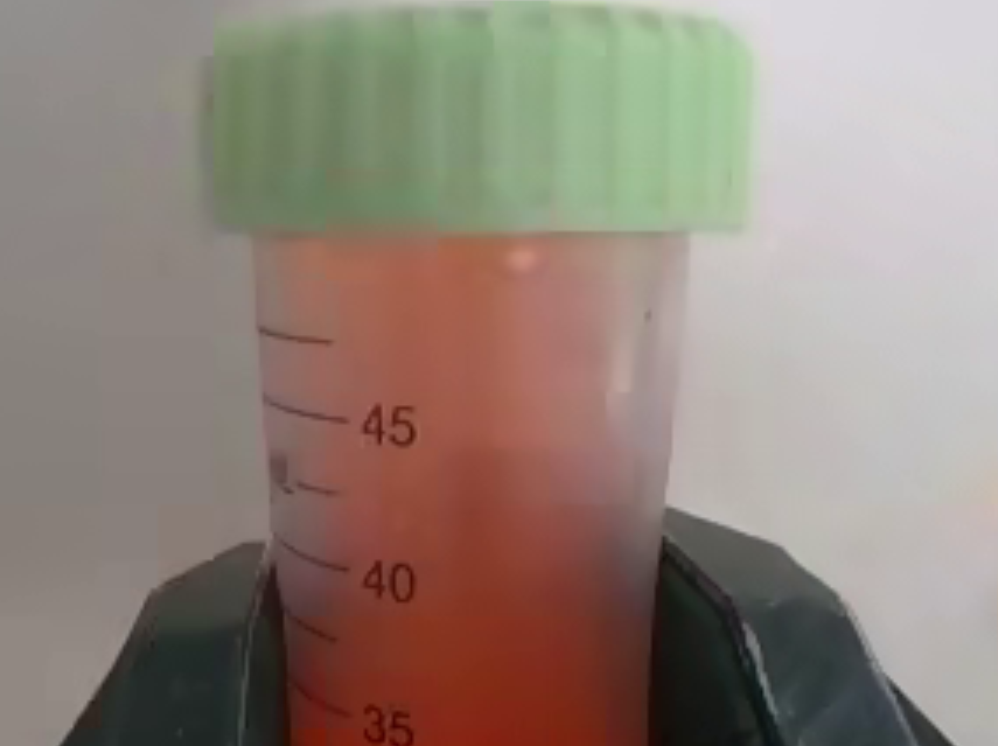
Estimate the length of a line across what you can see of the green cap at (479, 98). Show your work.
Real size ~ 1.1 cm
Opposite edges: (479, 5), (479, 229)
Apparent size = 229 - 5 = 224 px
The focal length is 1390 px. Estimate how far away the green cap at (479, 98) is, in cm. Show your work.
Distance from the camera = focal length * real size / apparent size = 1390 * 1.1 / 224 = 6.8 cm
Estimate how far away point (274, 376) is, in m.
0.083
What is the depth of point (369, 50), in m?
0.070
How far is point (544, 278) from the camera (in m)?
0.074
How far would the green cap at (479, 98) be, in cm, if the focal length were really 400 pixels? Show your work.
Distance from the camera = focal length * real size / apparent size = 400 * 1.1 / 224 = 2.0 cm
